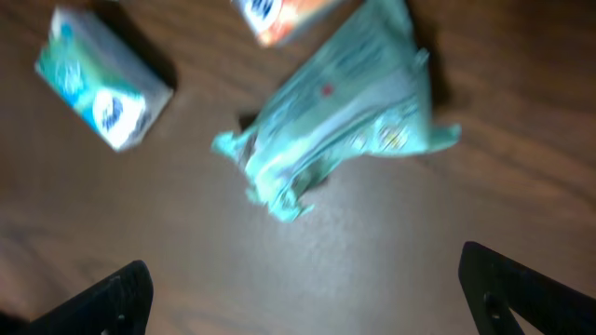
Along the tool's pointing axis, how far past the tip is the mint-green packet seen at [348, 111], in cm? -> 6.0 centimetres
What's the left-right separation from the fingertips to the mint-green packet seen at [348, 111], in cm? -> 2.3 centimetres to the right
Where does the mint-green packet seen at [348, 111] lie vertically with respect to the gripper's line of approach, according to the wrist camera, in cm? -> 3.8 centimetres up
